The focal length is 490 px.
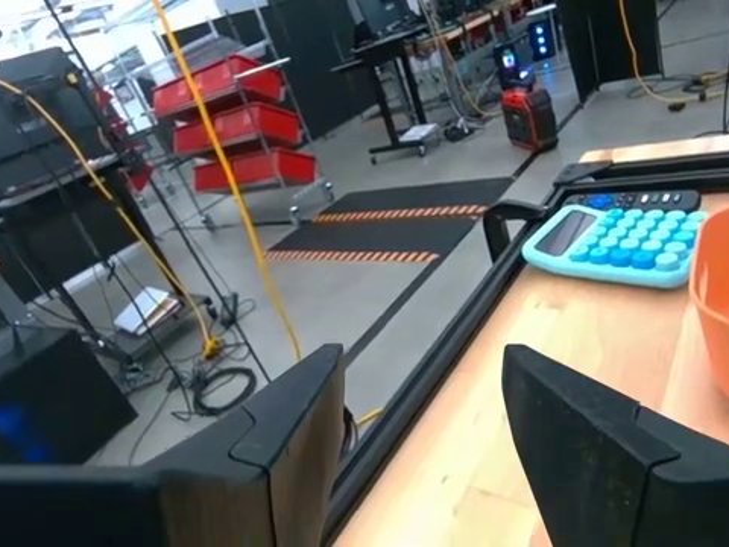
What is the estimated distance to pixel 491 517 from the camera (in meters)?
0.290

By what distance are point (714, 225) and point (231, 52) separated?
3.553 meters

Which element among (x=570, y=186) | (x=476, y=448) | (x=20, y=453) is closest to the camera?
(x=476, y=448)

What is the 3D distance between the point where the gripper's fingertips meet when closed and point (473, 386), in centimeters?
30.1

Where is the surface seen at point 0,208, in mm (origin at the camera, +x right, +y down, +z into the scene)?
(-1553, -276, 2169)

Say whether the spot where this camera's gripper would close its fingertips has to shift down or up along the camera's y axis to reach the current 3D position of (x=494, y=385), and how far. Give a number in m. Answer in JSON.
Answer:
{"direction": "down", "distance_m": 0.069}

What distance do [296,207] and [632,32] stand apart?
2.657 metres

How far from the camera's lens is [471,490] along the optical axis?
31.1 centimetres

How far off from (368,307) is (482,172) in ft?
4.826

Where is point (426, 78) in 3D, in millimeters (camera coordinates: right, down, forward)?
(595, -1872, 4700)

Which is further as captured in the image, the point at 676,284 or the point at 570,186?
the point at 570,186

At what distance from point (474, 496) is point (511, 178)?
2851mm

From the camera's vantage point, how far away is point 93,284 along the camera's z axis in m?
3.535

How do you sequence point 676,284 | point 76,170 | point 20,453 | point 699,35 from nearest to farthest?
1. point 676,284
2. point 20,453
3. point 76,170
4. point 699,35

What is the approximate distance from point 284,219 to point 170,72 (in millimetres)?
1602

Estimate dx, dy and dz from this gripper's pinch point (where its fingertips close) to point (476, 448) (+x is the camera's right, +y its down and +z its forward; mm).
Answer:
(63, 103, 231)

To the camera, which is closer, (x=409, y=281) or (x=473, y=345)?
(x=473, y=345)

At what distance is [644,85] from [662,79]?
0.576ft

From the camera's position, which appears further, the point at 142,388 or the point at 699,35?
the point at 699,35

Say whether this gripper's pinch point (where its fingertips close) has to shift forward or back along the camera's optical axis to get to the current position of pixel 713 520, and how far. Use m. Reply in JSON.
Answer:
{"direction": "back", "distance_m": 0.062}

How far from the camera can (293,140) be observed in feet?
12.101

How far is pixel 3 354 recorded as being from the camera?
1906mm

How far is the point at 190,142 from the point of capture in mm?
3669

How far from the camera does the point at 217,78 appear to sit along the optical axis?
11.172 feet

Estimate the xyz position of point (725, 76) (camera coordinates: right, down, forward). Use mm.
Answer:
(2357, -1286, 3071)

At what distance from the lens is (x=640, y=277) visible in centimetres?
41.0

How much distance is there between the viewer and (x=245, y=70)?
3.402m
